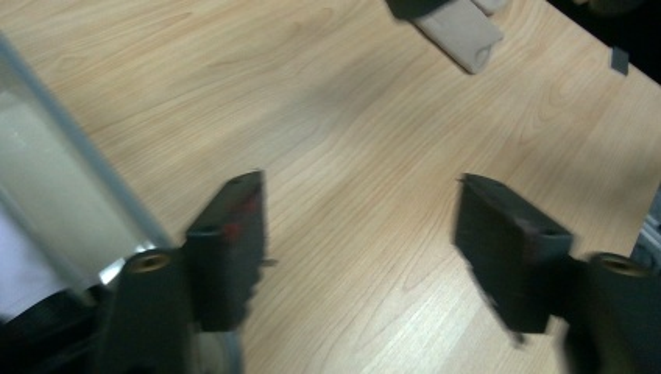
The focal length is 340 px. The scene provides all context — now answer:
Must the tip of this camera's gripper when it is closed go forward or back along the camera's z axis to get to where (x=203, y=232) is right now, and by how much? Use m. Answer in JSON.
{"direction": "back", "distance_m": 0.046}

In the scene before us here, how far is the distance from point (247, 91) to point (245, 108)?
0.02 m

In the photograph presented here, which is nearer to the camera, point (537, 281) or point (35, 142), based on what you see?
point (537, 281)

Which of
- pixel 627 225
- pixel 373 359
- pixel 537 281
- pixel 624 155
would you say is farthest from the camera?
pixel 624 155

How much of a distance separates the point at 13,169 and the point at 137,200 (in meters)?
0.07

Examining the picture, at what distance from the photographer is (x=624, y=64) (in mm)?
395

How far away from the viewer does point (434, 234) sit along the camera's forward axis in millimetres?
250

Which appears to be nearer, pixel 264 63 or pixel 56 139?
pixel 56 139

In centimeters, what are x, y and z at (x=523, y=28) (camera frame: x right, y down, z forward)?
(22.4, -18.5, 39.1)

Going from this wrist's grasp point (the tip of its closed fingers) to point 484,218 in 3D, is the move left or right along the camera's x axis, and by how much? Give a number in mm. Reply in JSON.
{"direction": "right", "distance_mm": 29}

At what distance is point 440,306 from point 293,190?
12.7 centimetres

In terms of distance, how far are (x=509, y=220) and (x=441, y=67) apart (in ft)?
0.97

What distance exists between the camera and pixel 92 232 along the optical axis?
198 mm

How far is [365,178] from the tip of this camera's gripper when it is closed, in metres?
0.15

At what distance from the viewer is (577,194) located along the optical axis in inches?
11.75

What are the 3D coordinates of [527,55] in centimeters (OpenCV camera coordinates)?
(21.8, -14.6, 37.1)

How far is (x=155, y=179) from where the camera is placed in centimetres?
22.2

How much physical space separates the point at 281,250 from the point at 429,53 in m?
0.25

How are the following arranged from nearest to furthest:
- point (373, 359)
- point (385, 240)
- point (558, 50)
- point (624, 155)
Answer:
point (373, 359) < point (385, 240) < point (624, 155) < point (558, 50)

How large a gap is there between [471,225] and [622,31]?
49.6cm

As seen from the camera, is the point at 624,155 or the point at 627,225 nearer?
the point at 627,225

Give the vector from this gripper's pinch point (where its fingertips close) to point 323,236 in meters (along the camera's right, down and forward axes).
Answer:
(-0.014, 0.026, 0.117)

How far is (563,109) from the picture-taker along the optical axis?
1.128 ft

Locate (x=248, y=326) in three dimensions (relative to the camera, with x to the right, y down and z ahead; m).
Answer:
(-0.048, 0.081, 0.197)

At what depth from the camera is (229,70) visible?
0.28 meters

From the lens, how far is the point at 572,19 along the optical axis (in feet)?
1.40

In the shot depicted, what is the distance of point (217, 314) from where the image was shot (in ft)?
0.23
